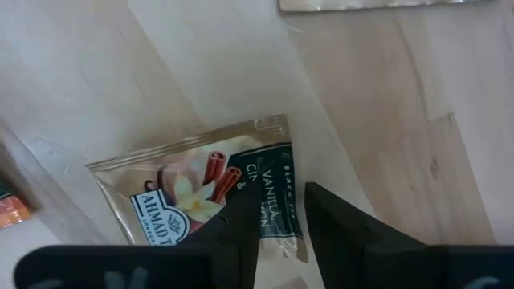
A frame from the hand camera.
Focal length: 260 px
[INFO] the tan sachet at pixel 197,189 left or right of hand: left
